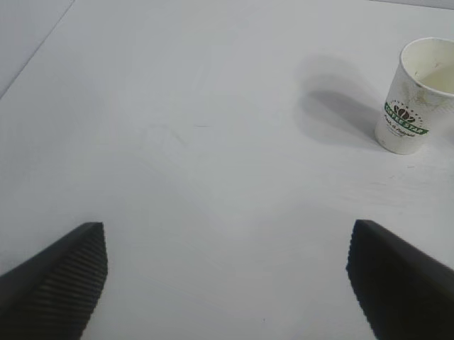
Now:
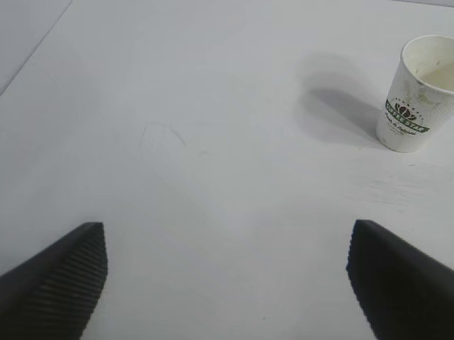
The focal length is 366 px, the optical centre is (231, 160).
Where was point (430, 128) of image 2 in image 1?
[429, 130]
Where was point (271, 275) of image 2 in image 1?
[271, 276]
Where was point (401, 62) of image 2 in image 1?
[400, 65]
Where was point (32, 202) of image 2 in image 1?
[33, 203]
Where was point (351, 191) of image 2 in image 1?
[350, 193]
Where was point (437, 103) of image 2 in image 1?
[435, 105]
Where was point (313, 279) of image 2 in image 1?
[313, 280]
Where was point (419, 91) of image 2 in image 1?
[418, 93]
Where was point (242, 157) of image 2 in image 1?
[242, 159]
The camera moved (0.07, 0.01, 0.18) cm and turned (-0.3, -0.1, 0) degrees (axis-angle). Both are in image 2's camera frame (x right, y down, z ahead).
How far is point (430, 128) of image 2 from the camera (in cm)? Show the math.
In image 1: (429, 130)
Lens distortion: small
Corrected for the turn = (429, 130) rotated by (0.3, 0.1, 0) degrees = (430, 128)
Shift in x = 430 - 430 = 0 px, too small to triangulate
Depth: about 40.5 cm
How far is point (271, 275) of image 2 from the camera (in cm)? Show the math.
In image 1: (271, 276)
Lens distortion: small
Corrected for the turn = (271, 276) rotated by (0.3, 0.1, 0) degrees = (272, 274)
Shift in x = 272 - 271 = 1 px, too small to triangulate
Depth: about 36.6 cm
